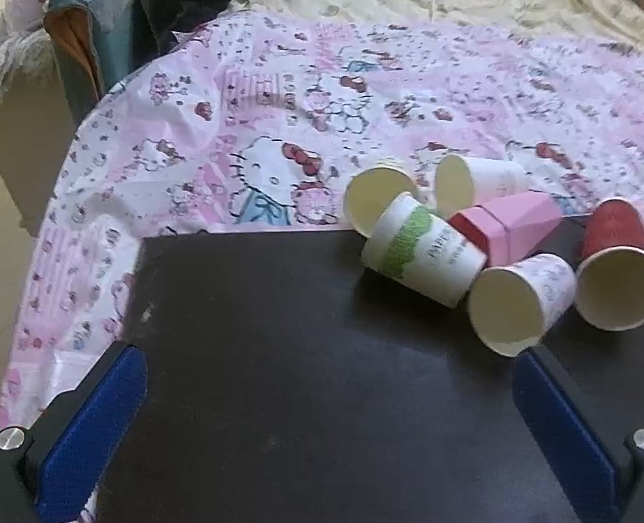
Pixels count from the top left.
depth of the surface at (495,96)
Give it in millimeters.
Approx. 585 millimetres
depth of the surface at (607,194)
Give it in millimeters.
Approx. 443 millimetres
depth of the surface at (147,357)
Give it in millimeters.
Approx. 297 millimetres
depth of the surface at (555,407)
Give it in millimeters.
Approx. 84 millimetres
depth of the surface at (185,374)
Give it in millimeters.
Approx. 291 millimetres
